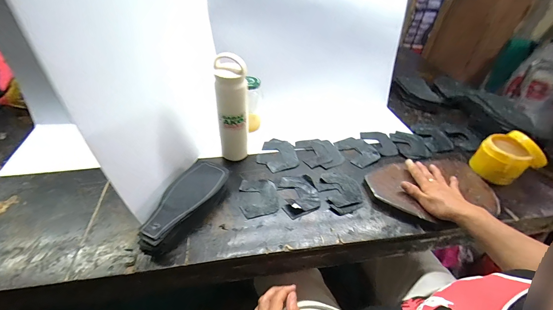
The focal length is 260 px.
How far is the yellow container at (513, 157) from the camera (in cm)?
61.4
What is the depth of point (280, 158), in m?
0.651
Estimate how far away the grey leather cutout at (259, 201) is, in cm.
55.1
